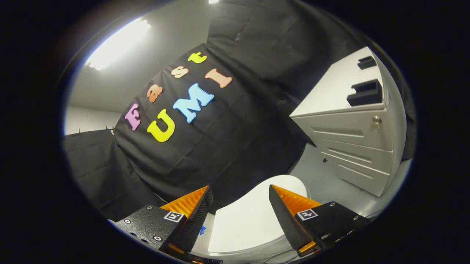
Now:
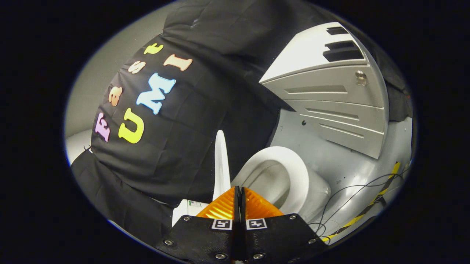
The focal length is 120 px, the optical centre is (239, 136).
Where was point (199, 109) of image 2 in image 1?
[230, 128]
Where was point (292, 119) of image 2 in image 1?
[314, 155]
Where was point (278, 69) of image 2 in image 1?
[308, 107]
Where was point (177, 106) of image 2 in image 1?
[210, 121]
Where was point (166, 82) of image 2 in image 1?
[204, 95]
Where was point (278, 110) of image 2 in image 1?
[304, 144]
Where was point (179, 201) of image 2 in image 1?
hidden
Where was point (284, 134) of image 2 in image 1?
[304, 167]
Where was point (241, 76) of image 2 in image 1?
[274, 104]
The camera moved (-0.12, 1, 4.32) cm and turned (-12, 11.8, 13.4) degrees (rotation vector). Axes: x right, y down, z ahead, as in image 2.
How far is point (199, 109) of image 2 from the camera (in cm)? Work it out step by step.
Match in image 1: (230, 128)
Lens distortion: too large to triangulate
Depth by eye ≈ 99.3 cm
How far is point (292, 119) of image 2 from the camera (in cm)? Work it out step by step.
Match in image 1: (314, 155)
Lens distortion: too large to triangulate
Depth by eye ≈ 111.5 cm
